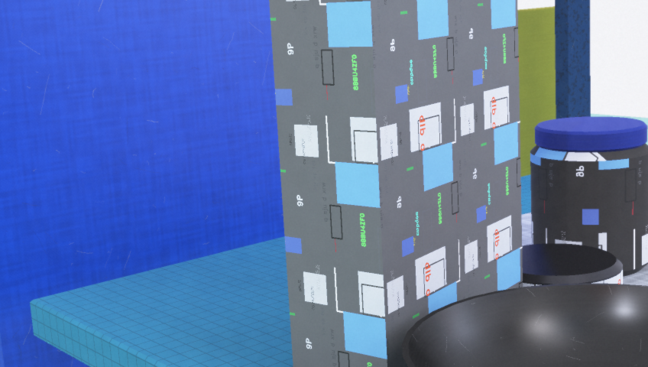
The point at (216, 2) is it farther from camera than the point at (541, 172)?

Yep

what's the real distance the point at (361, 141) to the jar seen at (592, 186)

274mm

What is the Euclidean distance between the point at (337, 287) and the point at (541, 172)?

266mm

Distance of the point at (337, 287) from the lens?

511mm

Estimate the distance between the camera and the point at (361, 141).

485mm

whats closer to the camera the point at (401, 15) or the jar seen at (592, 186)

The point at (401, 15)

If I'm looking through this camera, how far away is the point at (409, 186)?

505mm

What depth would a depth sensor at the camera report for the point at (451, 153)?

537mm

